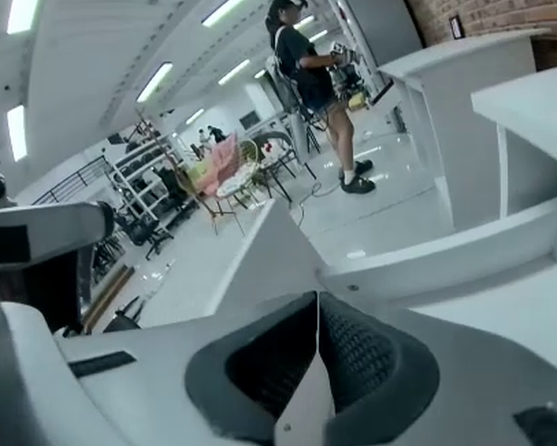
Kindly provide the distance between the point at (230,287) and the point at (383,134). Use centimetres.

240.4 centimetres

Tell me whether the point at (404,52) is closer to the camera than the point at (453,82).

No

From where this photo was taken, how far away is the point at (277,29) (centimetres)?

106.0 centimetres

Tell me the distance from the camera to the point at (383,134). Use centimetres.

197.1 centimetres

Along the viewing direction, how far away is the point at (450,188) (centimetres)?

63.9 centimetres

